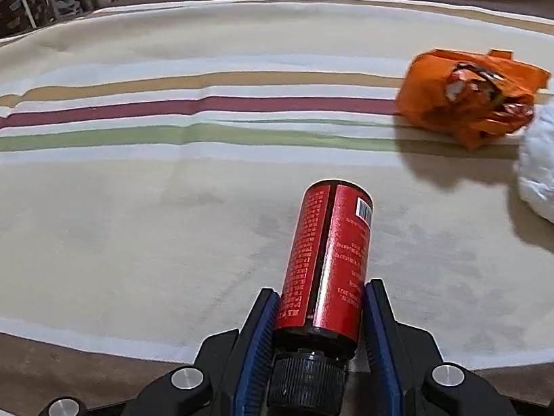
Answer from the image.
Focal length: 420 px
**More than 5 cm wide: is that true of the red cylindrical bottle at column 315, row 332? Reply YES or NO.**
NO

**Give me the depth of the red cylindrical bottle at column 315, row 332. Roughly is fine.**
approximately 10 cm

